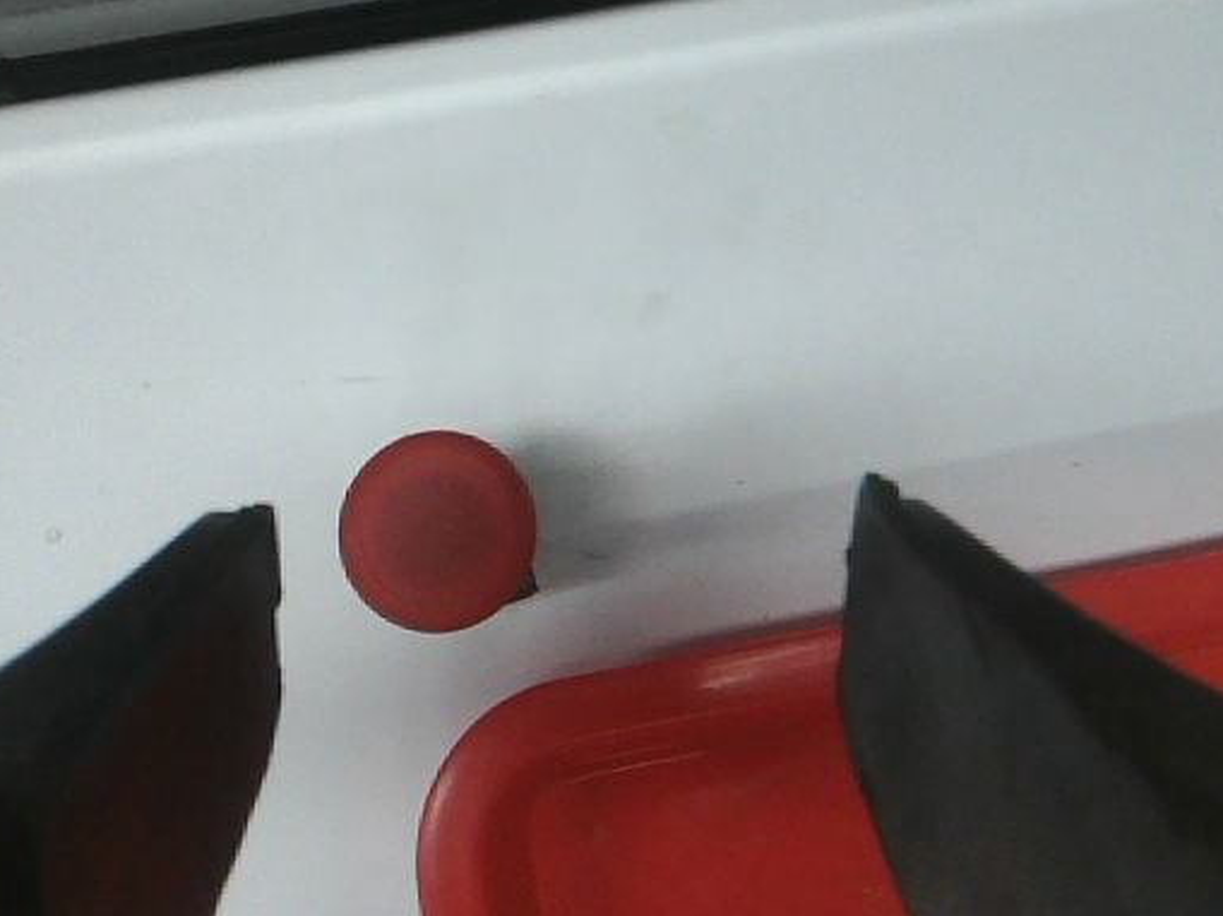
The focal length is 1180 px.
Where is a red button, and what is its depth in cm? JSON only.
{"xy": [440, 527], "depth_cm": 22.5}
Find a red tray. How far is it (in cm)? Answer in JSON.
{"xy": [659, 799], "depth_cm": 28.1}
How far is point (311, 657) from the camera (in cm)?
29.1
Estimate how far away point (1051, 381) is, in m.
0.306
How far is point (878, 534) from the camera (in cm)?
11.0
